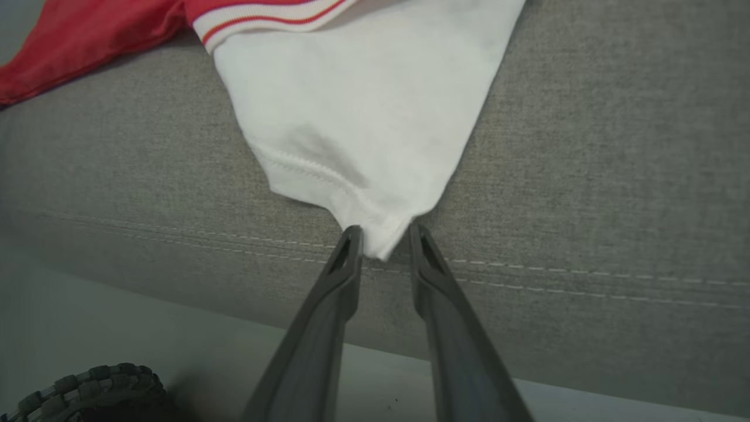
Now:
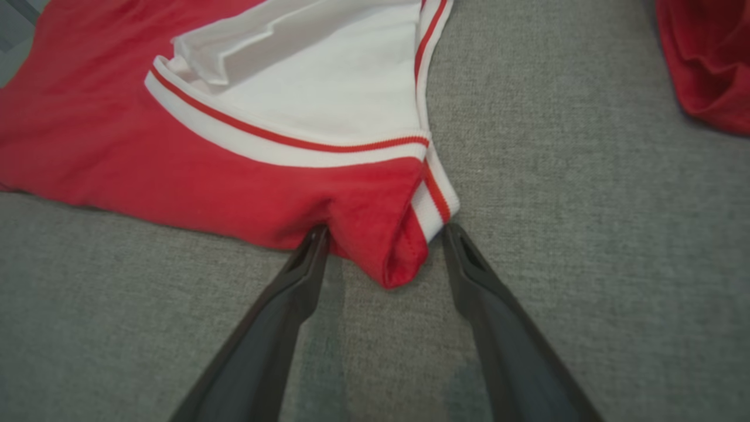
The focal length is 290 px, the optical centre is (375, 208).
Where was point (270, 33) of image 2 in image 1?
out of view
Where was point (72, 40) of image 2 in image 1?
out of view
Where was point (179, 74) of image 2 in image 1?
out of view
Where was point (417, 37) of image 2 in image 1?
out of view
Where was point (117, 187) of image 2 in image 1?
out of view
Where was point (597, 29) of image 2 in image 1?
out of view
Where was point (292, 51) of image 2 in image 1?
out of view
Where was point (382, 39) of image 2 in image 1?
out of view
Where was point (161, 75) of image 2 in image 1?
out of view
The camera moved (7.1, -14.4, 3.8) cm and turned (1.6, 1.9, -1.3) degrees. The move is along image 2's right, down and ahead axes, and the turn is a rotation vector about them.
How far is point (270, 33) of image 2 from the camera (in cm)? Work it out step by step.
Match in image 1: out of view, so can't triangulate
Estimated depth ≈ 14.5 cm
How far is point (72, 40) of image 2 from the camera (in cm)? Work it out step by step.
Match in image 1: out of view, so can't triangulate
Estimated depth ≈ 23.9 cm
